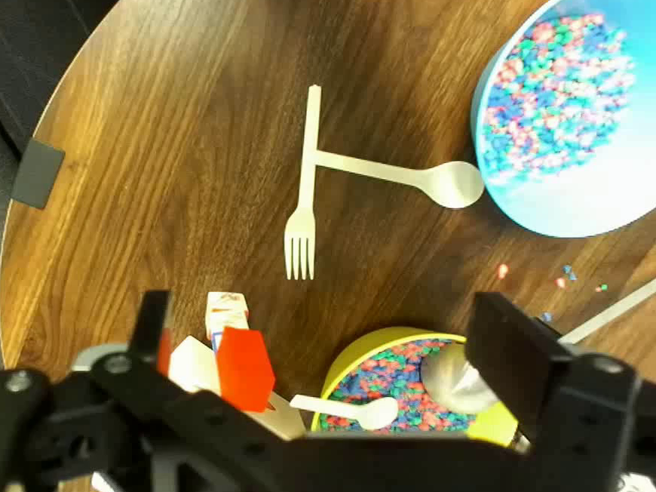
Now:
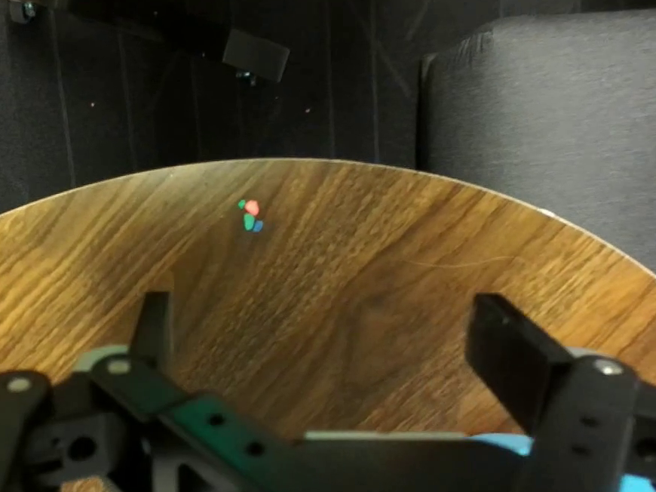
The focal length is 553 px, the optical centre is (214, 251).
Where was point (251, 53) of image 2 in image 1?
out of view
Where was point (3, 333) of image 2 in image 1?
[160, 81]
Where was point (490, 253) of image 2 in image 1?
out of view
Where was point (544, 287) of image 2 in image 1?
out of view
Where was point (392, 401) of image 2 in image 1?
[449, 29]
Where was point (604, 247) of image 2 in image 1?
out of view
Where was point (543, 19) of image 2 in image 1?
out of view
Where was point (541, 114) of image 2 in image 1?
out of view
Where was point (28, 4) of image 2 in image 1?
out of view
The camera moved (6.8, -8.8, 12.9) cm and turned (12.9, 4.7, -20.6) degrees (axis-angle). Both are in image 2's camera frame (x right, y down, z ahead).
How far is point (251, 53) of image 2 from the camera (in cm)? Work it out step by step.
Match in image 1: out of view, so can't triangulate
Depth by eye ≈ 115.4 cm
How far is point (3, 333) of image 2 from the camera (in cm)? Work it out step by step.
Match in image 1: (160, 81)
Lens distortion: small
Corrected for the turn = (160, 81) rotated by (-12.9, -4.7, 20.6) degrees = (158, 192)
Shift in x = 158 - 3 = 155 px
Pixels from centre = 158 - 214 = -56 px
Depth = (focal length · move right - pixels from centre · move ahead) / shift = (553 · 6.8 - (-56) · 12.9) / 155 = (3760.4 - (-722.4)) / 155 = 4482.8 / 155 = 28.9 cm
